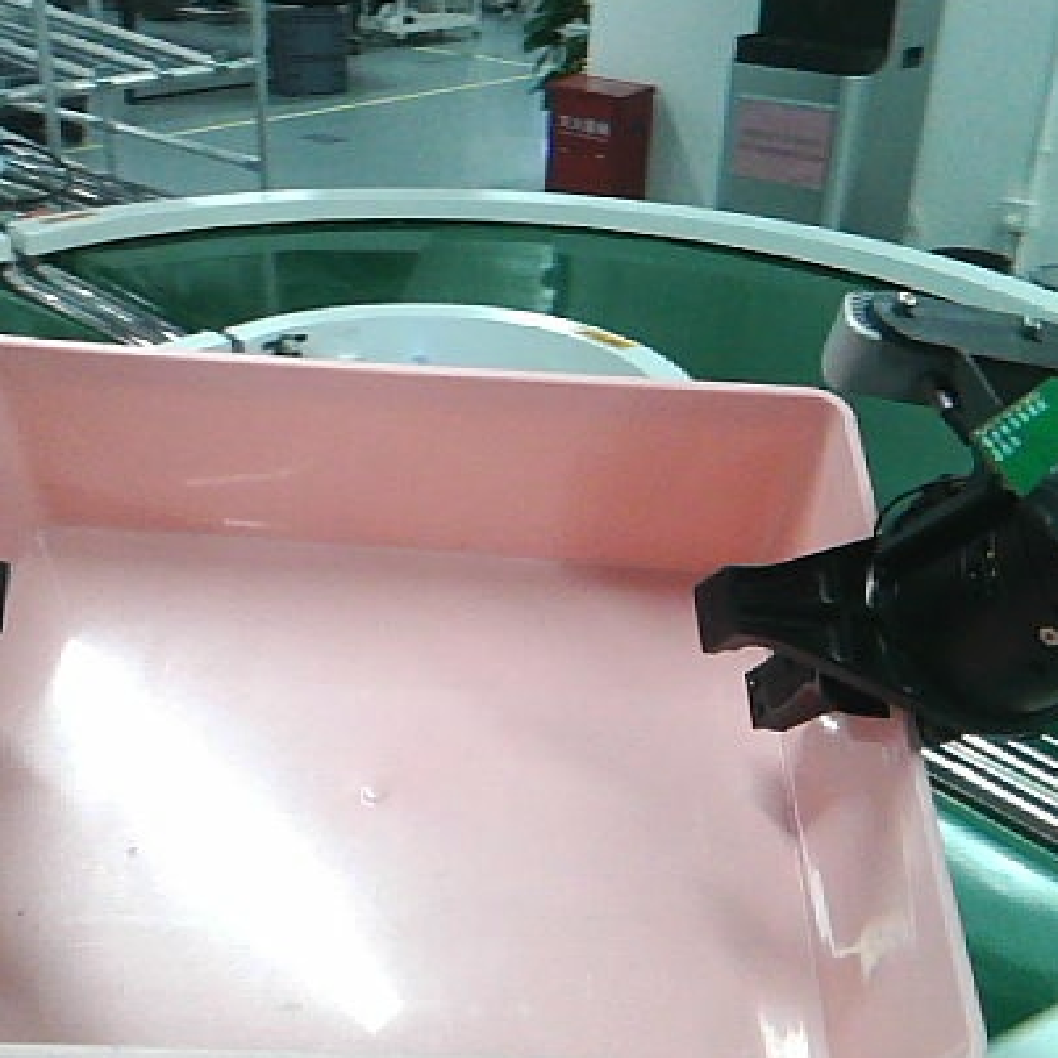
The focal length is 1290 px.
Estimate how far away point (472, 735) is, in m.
0.478
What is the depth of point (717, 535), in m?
0.517
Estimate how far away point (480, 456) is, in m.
0.492
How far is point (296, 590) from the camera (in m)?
0.517
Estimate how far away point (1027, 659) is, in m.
0.339
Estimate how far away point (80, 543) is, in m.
0.522
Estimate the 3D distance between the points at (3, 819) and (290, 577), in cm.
14.0
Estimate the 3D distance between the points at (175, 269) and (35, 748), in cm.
142.6
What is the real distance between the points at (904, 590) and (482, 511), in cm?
18.9
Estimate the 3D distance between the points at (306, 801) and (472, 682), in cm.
7.8
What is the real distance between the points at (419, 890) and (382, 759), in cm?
5.2
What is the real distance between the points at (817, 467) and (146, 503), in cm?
26.0
